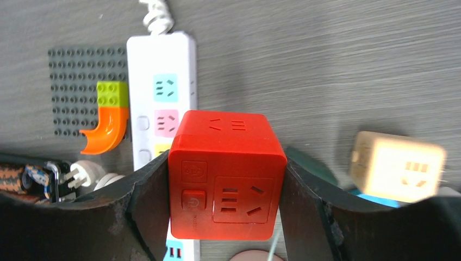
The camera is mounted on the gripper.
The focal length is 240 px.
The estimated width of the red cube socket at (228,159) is 5.7 cm.
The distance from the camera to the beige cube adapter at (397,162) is 20.9 cm.
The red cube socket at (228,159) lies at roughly 11.5 cm from the camera.
